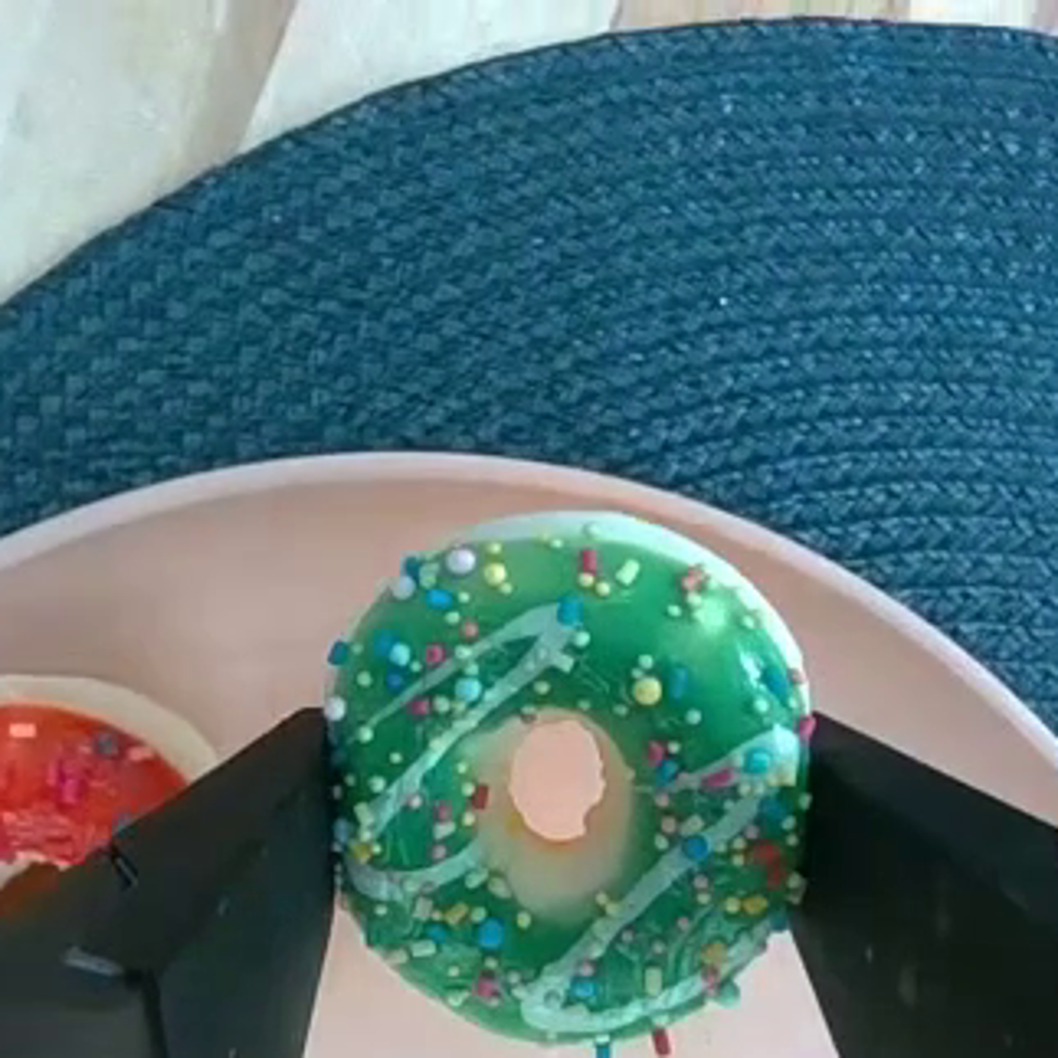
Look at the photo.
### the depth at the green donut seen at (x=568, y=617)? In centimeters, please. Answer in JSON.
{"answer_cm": 9}

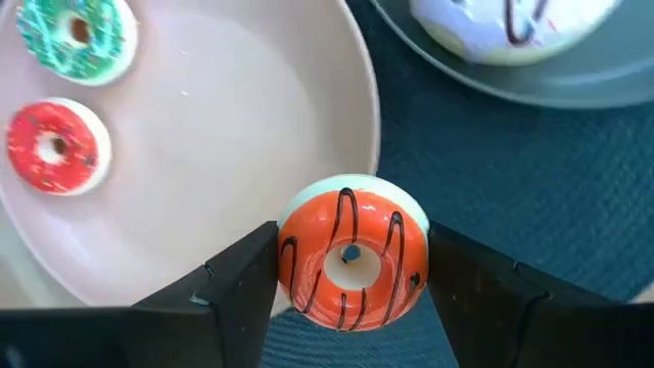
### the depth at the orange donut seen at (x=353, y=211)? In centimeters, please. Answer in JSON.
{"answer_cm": 9}

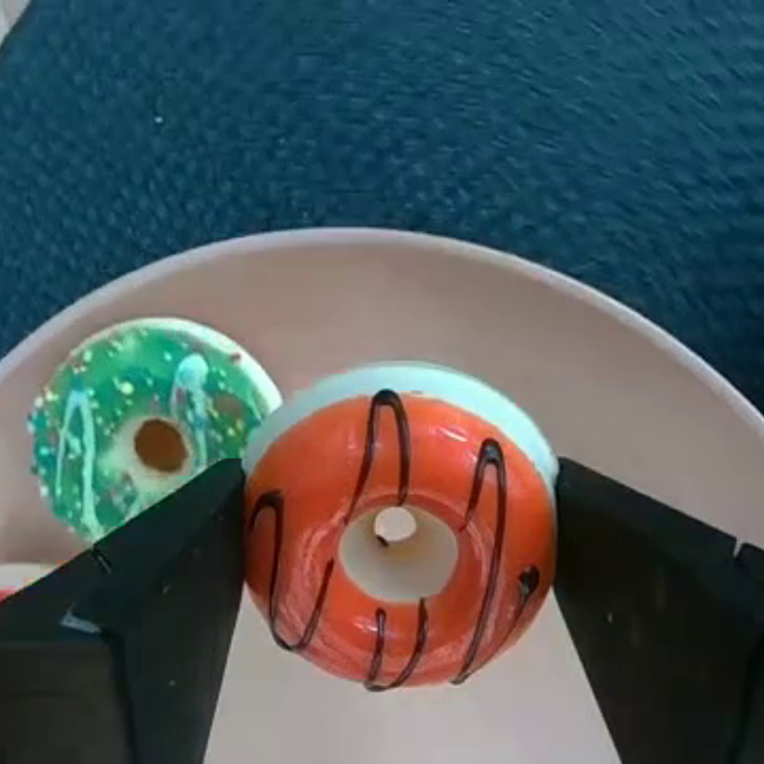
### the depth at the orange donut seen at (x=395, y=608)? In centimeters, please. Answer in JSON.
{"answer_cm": 10}

